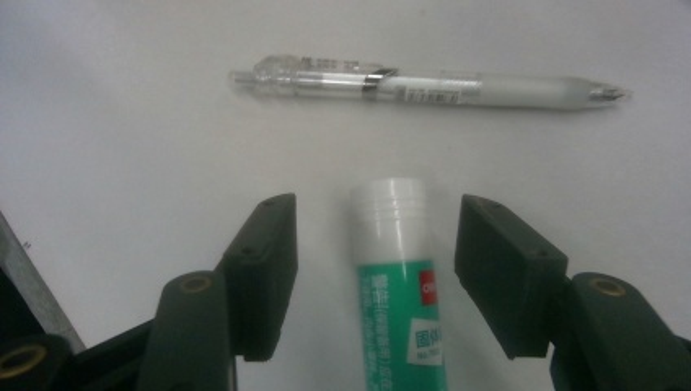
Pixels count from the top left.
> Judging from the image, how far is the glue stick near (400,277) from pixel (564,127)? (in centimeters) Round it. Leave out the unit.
9
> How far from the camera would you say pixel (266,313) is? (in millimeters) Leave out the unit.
69
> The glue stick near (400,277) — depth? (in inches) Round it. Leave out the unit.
4
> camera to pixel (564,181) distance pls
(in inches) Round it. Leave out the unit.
5
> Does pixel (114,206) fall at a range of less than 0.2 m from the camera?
yep
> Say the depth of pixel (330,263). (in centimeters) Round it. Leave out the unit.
13
